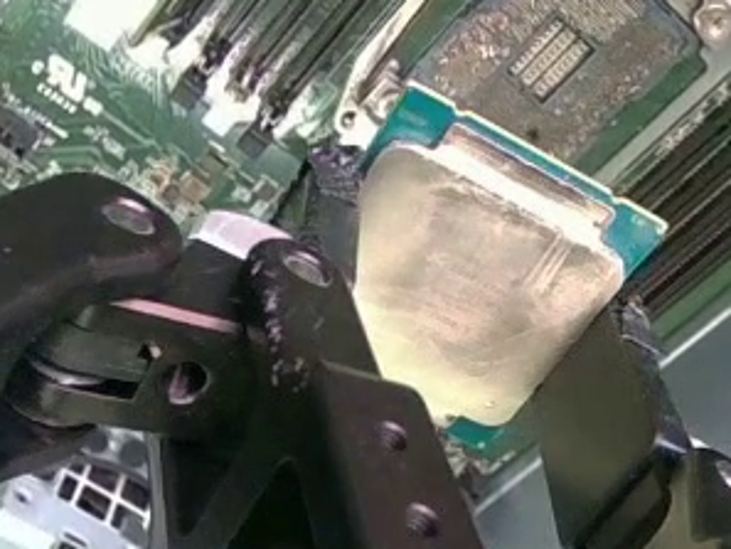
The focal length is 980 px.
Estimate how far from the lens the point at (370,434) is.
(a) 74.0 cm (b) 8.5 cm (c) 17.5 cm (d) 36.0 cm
(b)

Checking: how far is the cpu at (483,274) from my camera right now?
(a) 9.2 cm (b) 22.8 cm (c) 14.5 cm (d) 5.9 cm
(c)

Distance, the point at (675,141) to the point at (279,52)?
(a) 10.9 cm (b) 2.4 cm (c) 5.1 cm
(a)

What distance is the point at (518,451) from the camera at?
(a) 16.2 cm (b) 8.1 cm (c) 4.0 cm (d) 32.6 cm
(d)

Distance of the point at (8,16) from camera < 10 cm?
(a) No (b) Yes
(a)

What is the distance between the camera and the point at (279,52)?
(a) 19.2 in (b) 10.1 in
(b)

